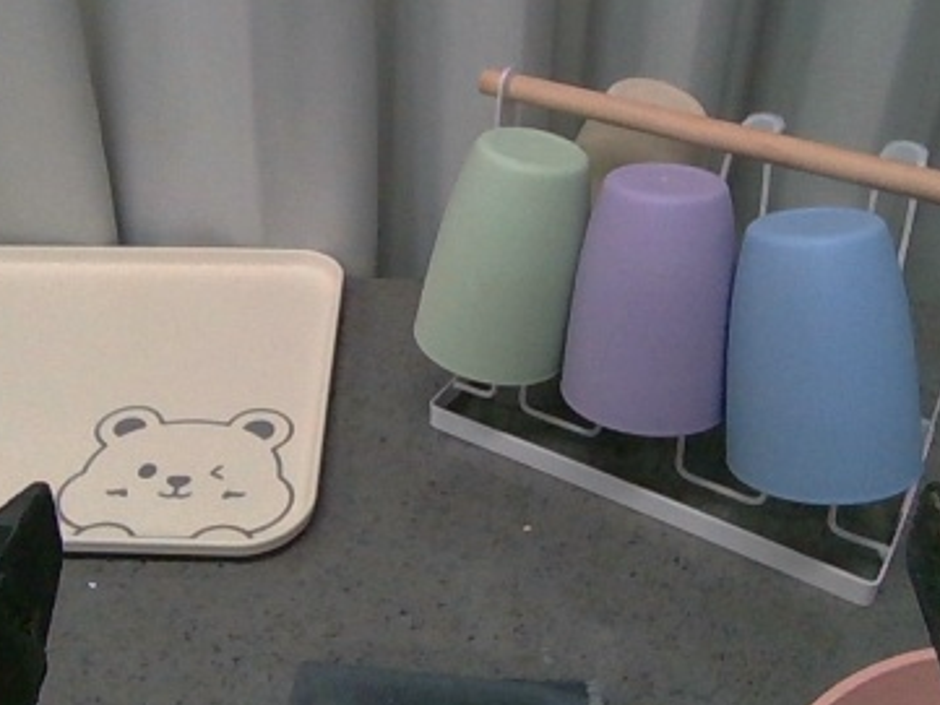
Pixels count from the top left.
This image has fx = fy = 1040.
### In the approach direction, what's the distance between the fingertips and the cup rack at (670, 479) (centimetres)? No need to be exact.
31 cm.

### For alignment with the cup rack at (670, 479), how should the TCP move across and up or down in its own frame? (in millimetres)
Right by 131 mm / down by 264 mm.

